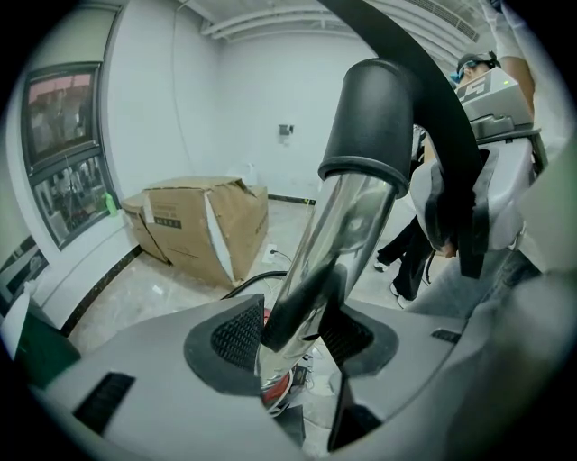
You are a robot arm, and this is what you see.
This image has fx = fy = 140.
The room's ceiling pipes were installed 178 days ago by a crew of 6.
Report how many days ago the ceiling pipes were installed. The ceiling pipes were installed 178 days ago.
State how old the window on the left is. Can't tell from the photo
what depth is the spot at pixel (399, 172) at Around 2.5 in
what is distance of the chrome wand near (336, 238) to the camera Around 2.8 in
How far away from the viewer does the black cuff near (374, 113) sit? Around 2.5 in
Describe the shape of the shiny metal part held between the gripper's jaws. A long cylinder
Determine the distance from the chrome wand near (336, 238) to the spot at pixel (399, 172). Around 2.1 in
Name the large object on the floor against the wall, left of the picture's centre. A cardboard box
